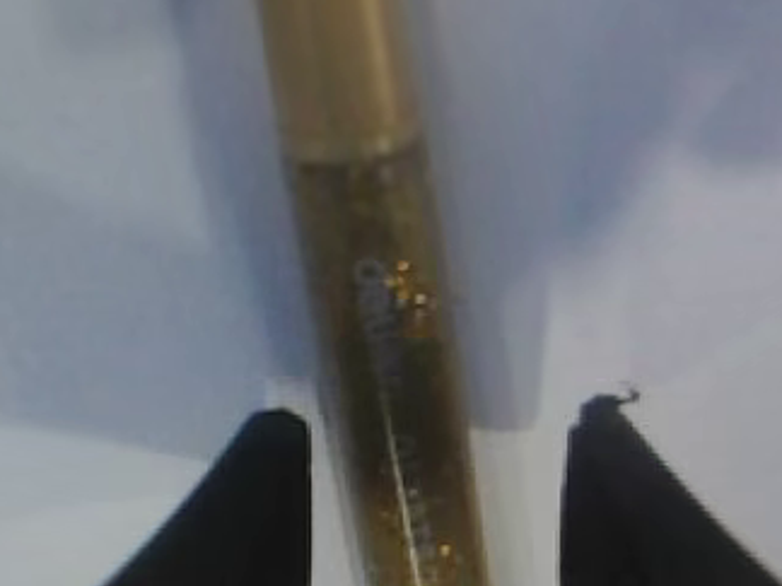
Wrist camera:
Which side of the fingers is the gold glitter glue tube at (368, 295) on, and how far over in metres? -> Left 0.007 m.
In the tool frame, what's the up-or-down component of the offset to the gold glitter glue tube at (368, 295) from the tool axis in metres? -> Up 0.022 m.
